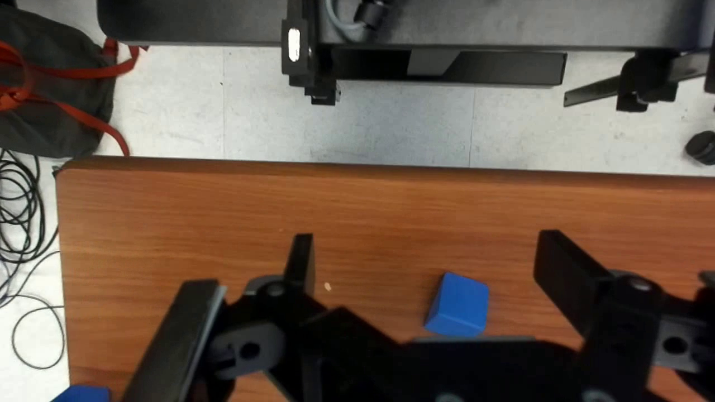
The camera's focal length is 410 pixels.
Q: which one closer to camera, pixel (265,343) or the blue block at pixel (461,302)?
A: pixel (265,343)
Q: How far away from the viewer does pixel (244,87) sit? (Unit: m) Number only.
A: 0.967
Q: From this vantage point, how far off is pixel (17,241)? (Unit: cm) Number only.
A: 113.0
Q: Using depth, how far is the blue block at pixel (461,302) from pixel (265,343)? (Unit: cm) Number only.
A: 16.6
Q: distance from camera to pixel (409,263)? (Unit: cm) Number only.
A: 26.6
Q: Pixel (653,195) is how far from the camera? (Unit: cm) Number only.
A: 25.2
